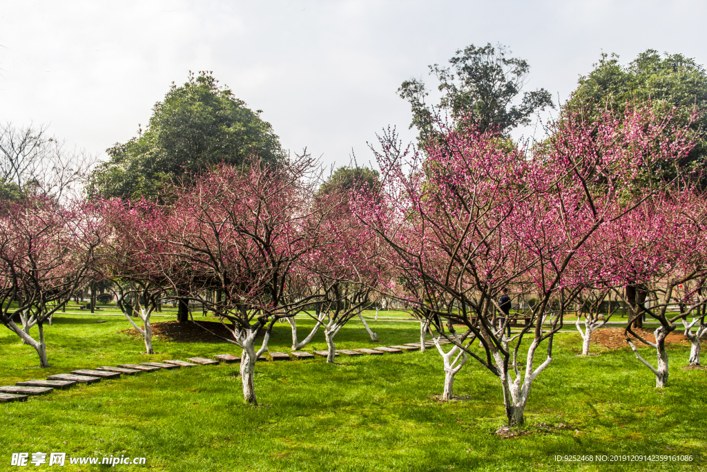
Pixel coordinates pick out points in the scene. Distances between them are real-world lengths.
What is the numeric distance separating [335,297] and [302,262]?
2.91 metres

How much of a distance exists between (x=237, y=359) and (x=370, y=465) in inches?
313

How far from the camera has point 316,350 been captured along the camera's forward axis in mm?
16016

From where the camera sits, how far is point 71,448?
617 cm

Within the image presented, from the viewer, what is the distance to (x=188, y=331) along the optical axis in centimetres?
1912

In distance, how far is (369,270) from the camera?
11742mm

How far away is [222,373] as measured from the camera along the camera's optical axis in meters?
11.5

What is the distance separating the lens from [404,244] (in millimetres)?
9031

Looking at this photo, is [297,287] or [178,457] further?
[297,287]

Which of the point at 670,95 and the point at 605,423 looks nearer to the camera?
the point at 605,423

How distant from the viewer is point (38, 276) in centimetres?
1320

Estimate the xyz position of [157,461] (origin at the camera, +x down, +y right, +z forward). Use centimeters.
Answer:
(299, -260, 602)

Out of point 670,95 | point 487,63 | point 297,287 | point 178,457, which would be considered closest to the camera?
point 178,457

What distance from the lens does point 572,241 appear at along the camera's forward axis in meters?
6.62

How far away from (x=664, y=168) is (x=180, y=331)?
21.2 meters

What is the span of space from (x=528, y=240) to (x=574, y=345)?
1217 centimetres

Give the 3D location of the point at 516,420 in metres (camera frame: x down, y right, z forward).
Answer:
(2.98, 2.64, 7.34)

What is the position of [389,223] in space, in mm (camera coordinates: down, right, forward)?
(-340, 991, 12391)

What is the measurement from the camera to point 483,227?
7.69 metres

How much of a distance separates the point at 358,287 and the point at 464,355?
9.19ft

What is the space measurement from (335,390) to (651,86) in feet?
70.0

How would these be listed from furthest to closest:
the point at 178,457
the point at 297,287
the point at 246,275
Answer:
the point at 297,287 → the point at 246,275 → the point at 178,457

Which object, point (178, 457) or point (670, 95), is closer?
point (178, 457)
